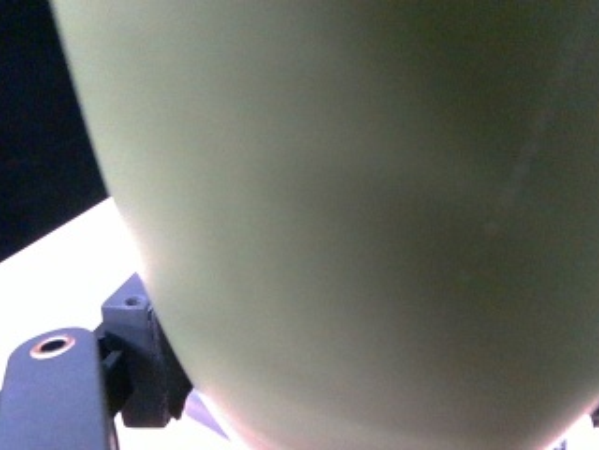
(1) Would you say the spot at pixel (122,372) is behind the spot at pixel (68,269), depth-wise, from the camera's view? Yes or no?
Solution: No
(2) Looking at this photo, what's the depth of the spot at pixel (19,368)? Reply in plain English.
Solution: Depth: 2.7 inches.
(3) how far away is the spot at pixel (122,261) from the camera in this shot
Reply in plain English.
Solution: It's 17.3 inches away.
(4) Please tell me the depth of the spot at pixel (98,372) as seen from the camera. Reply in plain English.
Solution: I'd estimate 2.7 inches.
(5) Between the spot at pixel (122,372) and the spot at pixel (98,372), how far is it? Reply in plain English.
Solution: Best guess: 0.5 inches.
